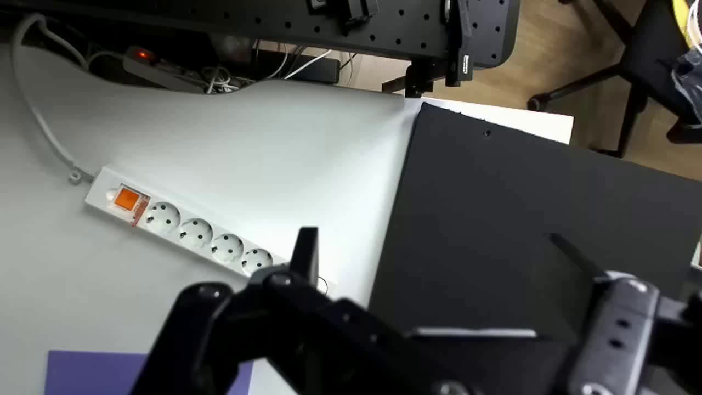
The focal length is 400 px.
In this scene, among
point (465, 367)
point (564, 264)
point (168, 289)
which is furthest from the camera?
point (168, 289)

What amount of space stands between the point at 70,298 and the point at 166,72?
29.80 inches

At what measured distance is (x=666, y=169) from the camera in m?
1.718

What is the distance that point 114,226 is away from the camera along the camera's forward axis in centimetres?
50.5

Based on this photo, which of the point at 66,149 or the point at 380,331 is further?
the point at 66,149

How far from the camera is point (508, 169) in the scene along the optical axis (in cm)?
63.0

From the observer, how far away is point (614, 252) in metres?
0.717

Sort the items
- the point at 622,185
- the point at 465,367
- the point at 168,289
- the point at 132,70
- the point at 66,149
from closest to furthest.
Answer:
1. the point at 465,367
2. the point at 66,149
3. the point at 168,289
4. the point at 622,185
5. the point at 132,70

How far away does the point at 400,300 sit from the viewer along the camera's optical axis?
62.6 cm

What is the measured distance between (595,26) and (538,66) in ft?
0.924

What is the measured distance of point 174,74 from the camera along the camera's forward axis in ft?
3.584

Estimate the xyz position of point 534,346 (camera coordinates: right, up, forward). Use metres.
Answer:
(0.042, -0.034, 0.093)

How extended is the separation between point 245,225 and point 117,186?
0.519 feet

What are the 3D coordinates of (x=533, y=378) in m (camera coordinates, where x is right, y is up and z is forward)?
(0.037, -0.037, 0.083)

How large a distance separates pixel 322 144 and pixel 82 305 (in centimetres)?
37.1

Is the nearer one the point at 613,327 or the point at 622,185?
the point at 613,327

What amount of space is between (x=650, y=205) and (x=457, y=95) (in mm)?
842

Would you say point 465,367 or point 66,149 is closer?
point 465,367

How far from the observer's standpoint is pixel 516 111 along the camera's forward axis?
0.620 meters

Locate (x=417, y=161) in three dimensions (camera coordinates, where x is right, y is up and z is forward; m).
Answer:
(0.094, 0.055, 0.589)

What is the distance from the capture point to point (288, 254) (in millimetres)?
567

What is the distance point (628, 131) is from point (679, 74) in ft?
1.603

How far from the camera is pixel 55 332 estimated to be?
51.3 centimetres
